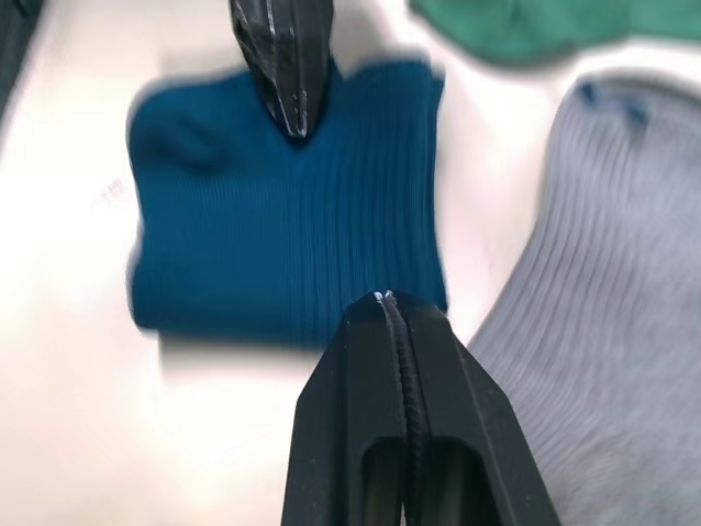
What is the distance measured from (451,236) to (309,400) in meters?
0.091

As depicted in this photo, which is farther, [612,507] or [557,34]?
[557,34]

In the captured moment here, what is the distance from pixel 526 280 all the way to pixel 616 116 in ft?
0.288

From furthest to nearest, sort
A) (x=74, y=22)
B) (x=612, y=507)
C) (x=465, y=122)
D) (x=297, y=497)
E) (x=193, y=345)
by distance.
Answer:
(x=74, y=22) > (x=465, y=122) > (x=193, y=345) > (x=612, y=507) > (x=297, y=497)

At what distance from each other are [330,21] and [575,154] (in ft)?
0.318

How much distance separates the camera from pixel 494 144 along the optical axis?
0.545 ft

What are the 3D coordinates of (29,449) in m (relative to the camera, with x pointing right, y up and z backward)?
(-0.080, -0.046, -0.105)

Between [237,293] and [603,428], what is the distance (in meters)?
0.097

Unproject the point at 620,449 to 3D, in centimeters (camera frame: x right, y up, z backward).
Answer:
(6.4, -4.5, -10.1)

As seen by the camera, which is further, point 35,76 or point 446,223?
point 35,76

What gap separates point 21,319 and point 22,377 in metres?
0.018

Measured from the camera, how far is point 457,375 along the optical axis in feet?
0.220

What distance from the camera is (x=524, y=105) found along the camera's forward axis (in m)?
0.180

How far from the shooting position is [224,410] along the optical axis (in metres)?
0.111

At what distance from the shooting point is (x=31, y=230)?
0.139m

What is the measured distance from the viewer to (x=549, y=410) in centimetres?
10.5

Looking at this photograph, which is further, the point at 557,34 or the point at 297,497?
the point at 557,34

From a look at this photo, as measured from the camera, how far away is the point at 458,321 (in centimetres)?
12.6

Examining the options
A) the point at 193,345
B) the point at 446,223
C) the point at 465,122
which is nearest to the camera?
the point at 193,345

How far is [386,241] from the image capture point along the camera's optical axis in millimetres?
118

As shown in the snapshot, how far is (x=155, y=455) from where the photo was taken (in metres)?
0.106

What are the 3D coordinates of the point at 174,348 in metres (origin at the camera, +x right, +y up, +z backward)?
(-0.049, -0.024, -0.119)
